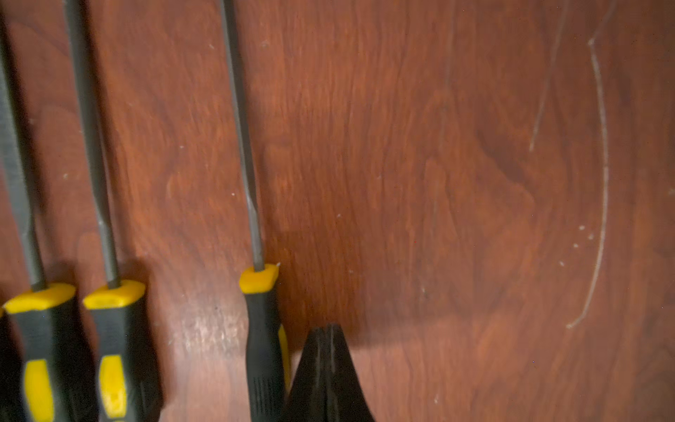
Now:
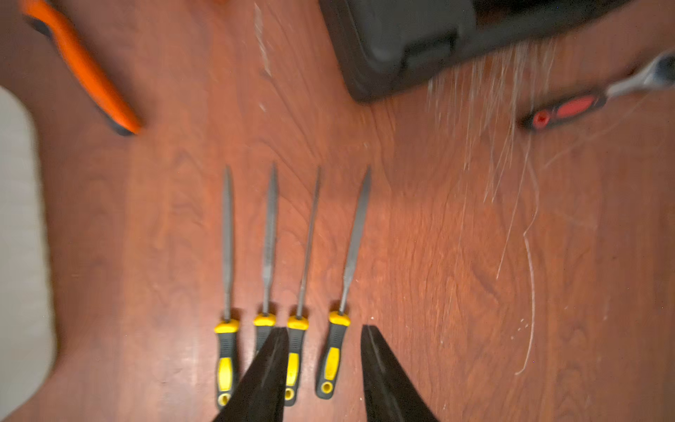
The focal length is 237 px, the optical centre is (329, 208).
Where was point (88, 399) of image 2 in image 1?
out of view
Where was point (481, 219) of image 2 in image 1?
[493, 21]
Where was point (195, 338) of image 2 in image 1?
out of view
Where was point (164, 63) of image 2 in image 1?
out of view
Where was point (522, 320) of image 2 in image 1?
[582, 227]
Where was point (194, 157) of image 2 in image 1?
out of view
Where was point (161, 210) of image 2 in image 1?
out of view
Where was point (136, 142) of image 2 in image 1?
out of view
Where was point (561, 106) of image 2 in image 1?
out of view
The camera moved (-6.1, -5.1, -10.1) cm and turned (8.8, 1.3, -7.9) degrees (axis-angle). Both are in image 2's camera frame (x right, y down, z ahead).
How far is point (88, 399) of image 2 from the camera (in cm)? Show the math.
Match in image 1: out of view, so can't triangulate
Depth by eye ~ 17.5 cm
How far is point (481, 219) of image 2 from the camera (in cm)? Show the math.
Match in image 1: (493, 21)
Lens distortion: small, but non-square pixels can throw off triangulation
Depth by eye ~ 19.9 cm
